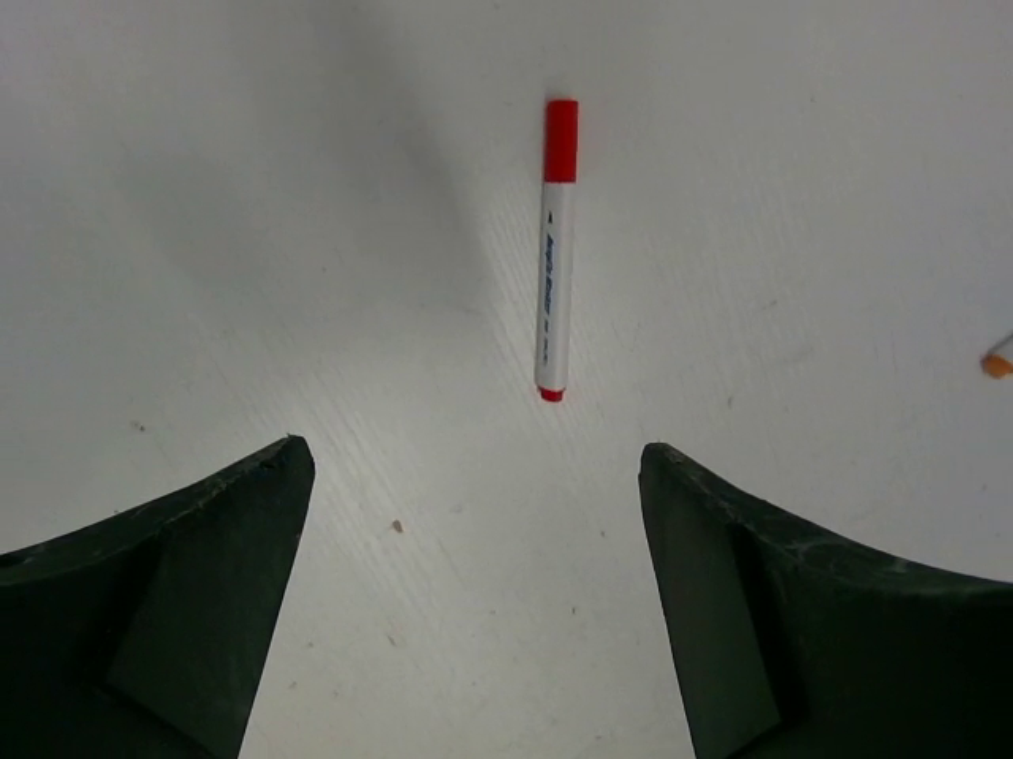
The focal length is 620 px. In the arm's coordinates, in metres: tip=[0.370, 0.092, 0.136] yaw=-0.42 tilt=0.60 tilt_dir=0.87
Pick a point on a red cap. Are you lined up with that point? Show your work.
Red cap: at (561, 111)
Where the gripper would land if lowered straight down: (430, 338)
Offset right in the picture ≈ 0.052 m
Offset up in the picture ≈ 0.089 m
Picture right, in the arm's axes = (cos(yaw), sin(yaw)) = (cos(-0.42), sin(-0.42)) = (0.913, -0.408)
Picture up, in the arm's axes = (-sin(yaw), cos(yaw)) = (0.408, 0.913)
Move = offset right × picture right + offset up × picture up = 0.052 × (0.913, -0.408) + 0.089 × (0.408, 0.913) = (0.084, 0.060) m
New position = tip + move = (0.370, 0.092) + (0.084, 0.060) = (0.454, 0.152) m
Length of the move = √(0.084² + 0.060²) = 0.103 m
Lined up (within 0.02 m)? 0.103 ≥ 0.02, so no
